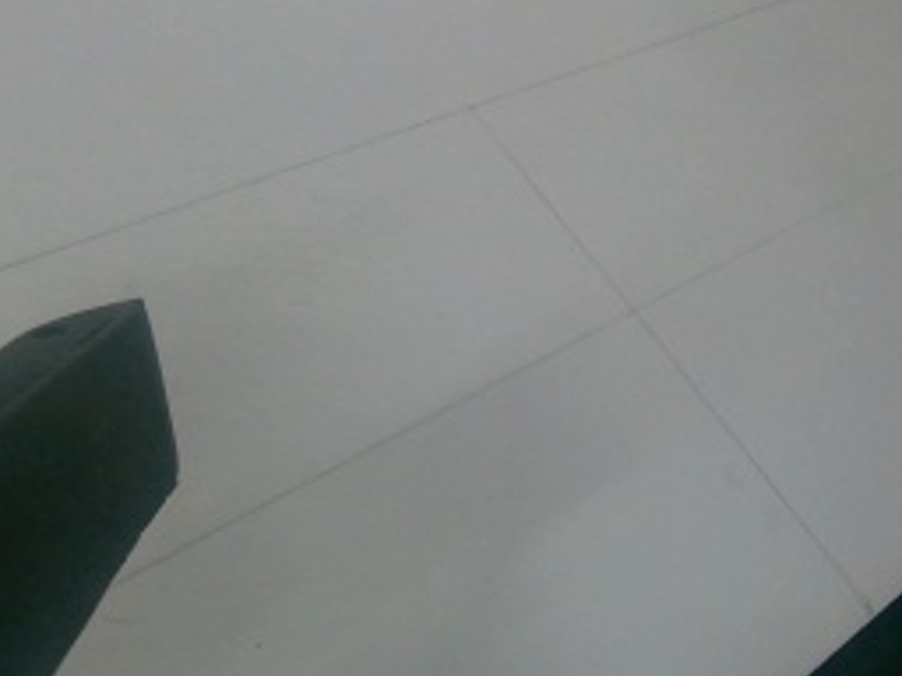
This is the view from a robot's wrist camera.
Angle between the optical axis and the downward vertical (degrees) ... 32
